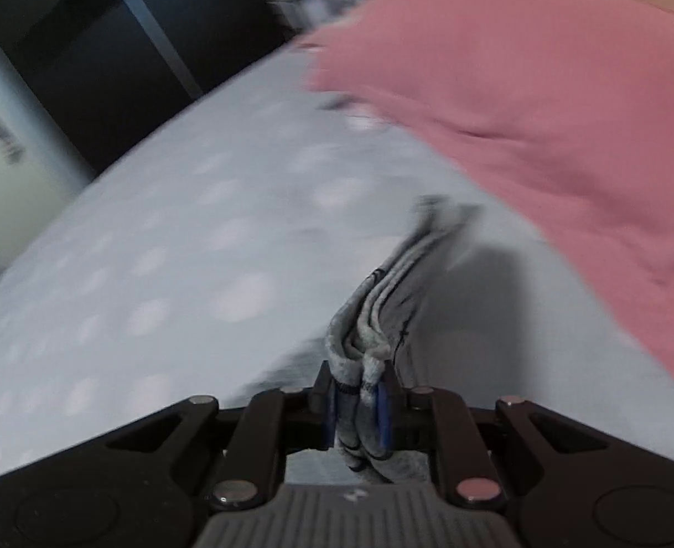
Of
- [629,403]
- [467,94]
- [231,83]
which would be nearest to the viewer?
[629,403]

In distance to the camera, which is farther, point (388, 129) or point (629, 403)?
point (388, 129)

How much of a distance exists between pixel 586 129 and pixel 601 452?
1.188 feet

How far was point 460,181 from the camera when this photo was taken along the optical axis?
47.9cm

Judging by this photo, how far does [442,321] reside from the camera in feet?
1.20

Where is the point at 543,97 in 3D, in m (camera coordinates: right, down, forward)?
(0.209, -0.182, 0.358)

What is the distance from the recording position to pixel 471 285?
37.6 cm

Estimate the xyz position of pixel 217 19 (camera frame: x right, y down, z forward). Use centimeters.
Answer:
(-62.8, -128.7, 175.6)

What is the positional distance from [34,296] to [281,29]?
5.665ft

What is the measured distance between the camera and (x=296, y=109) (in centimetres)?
82.3

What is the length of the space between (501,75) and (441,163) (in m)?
0.15

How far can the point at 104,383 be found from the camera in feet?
1.75

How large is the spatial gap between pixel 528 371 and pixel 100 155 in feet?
7.51

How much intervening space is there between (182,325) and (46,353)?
1.411 feet

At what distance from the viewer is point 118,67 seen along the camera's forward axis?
171.5cm

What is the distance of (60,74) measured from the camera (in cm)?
160.3

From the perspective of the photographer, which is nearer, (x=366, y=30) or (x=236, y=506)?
(x=236, y=506)

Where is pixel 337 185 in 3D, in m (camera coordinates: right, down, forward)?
(0.000, -0.125, 0.578)

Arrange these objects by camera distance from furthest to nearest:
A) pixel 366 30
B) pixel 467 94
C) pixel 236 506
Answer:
pixel 366 30
pixel 467 94
pixel 236 506

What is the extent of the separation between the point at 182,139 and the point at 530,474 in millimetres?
1168

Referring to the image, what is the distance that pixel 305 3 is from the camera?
1.35m

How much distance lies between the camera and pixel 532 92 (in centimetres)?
36.9

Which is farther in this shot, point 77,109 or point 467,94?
point 77,109
